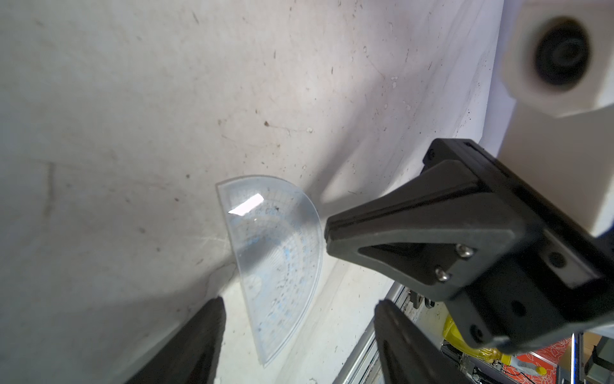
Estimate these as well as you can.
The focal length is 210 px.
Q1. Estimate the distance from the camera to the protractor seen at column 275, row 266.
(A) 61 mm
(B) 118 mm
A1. (B)

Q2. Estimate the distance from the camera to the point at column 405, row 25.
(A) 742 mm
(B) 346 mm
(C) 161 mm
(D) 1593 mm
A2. (C)

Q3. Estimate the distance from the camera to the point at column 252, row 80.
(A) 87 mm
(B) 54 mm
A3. (A)

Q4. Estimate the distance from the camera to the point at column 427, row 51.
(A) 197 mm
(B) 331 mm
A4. (A)

